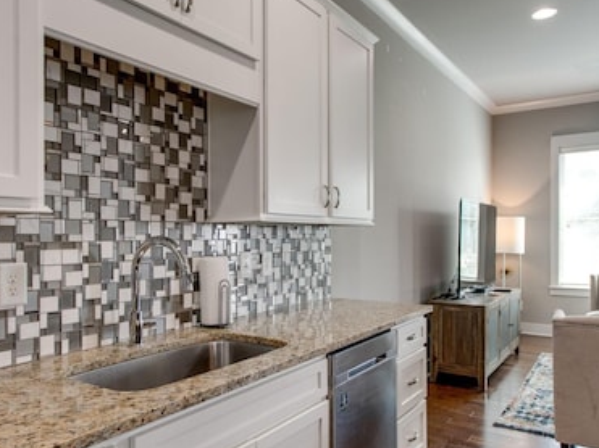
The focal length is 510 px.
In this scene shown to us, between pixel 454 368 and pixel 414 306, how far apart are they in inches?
72.1

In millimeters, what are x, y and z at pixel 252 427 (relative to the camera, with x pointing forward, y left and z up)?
(1459, 138, -595)

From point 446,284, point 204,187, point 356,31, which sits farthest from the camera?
point 446,284

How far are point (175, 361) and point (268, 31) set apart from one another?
134 centimetres

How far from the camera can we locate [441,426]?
3.41m

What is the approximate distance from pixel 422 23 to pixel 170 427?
374 cm

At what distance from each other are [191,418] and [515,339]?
4.97 m

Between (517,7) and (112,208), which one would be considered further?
(517,7)

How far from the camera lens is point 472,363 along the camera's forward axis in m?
4.24

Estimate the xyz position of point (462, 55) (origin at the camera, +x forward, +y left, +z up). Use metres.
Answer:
(4.80, -1.47, 1.53)

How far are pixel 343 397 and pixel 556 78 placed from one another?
16.1 feet

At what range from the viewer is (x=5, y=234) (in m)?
1.42

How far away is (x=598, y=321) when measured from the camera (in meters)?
2.76

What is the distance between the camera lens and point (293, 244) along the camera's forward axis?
8.96 feet

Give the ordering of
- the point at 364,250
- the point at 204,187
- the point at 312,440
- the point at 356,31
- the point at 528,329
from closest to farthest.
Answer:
1. the point at 312,440
2. the point at 204,187
3. the point at 356,31
4. the point at 364,250
5. the point at 528,329

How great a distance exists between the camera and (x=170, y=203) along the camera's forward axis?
1986 millimetres

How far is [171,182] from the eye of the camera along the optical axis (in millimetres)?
2001

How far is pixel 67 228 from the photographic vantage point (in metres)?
1.59

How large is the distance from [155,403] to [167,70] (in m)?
1.03

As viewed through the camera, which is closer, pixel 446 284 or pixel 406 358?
pixel 406 358

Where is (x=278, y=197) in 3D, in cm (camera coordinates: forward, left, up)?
(213, 9, 11)

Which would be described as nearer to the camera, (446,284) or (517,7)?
(517,7)

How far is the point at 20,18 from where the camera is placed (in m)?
1.19
